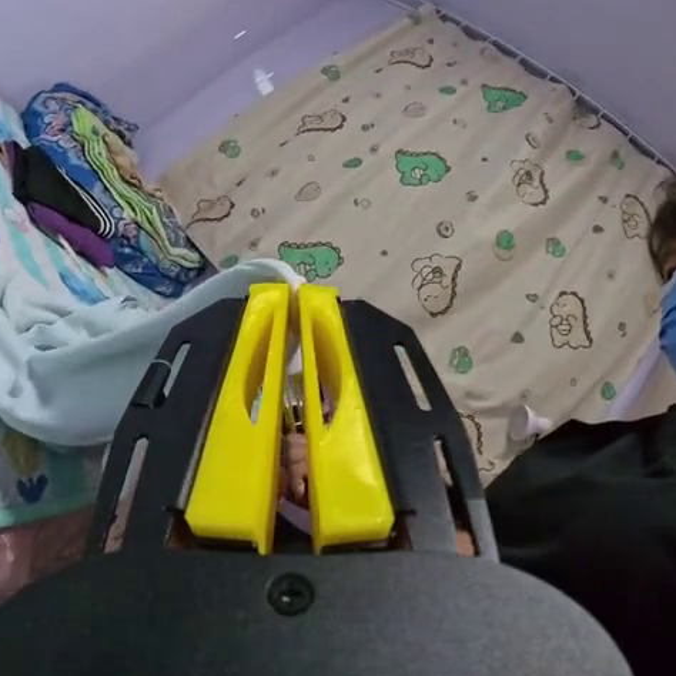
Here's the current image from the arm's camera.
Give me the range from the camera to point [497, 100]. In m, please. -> Approximately 1.94 metres.
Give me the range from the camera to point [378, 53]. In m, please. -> Approximately 2.03 metres.
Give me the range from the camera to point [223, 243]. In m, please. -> Approximately 1.78 metres.
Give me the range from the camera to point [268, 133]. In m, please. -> Approximately 1.94 metres.
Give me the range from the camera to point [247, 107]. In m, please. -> Approximately 2.02 metres.
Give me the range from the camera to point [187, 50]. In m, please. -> Approximately 1.84 metres.
